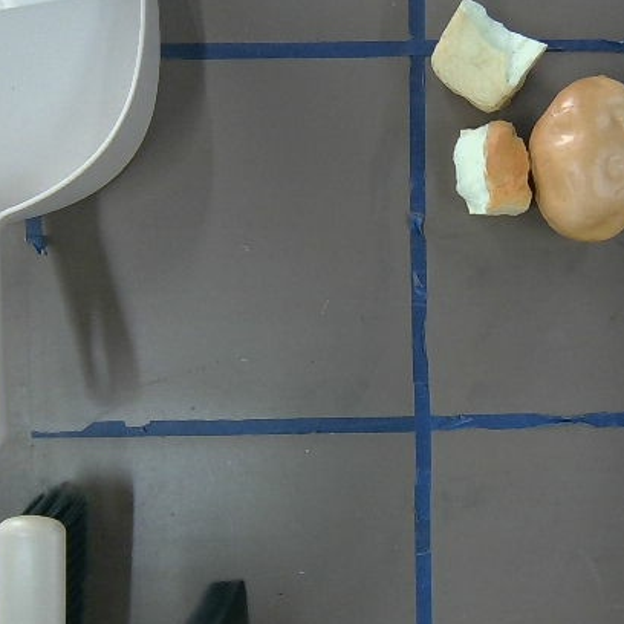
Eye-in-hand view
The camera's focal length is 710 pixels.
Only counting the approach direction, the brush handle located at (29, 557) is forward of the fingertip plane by 23 cm.
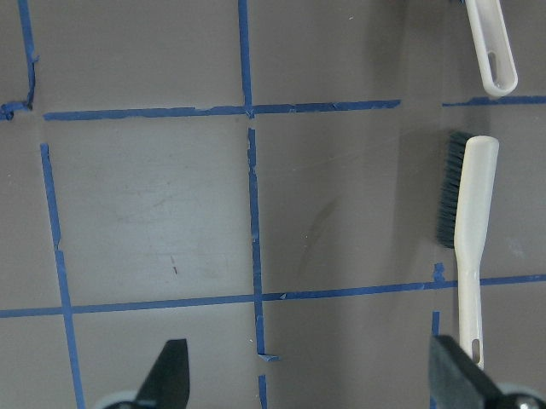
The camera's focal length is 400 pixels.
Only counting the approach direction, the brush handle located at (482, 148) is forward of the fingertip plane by 30 cm.
